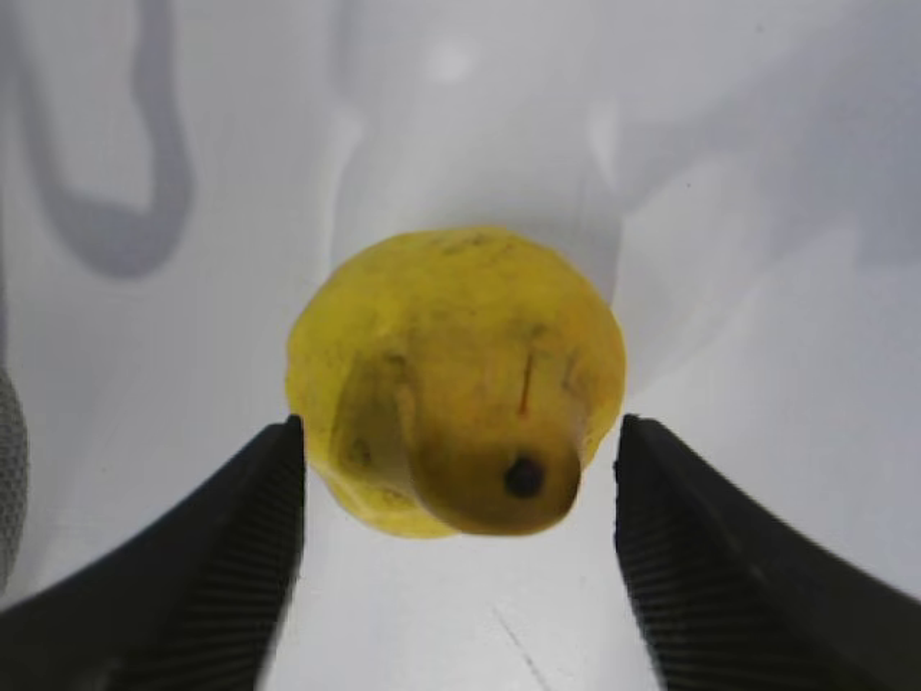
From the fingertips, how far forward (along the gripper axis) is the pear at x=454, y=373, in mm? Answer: 8 millimeters.
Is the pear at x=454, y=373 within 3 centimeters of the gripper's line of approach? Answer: Yep.
